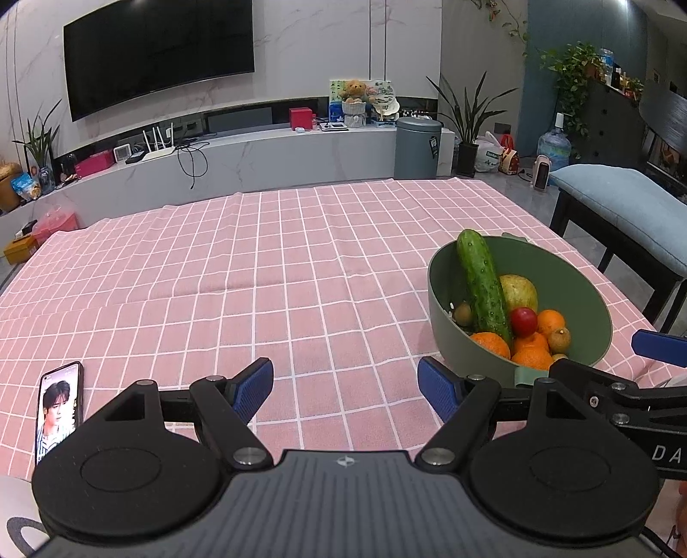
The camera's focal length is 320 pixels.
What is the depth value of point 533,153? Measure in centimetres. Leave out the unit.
202.6
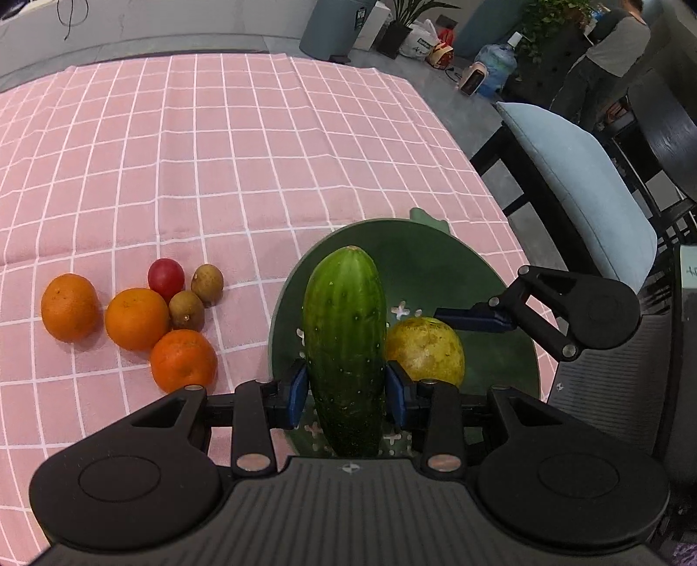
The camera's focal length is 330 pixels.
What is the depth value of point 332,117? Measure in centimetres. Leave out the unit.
35.5
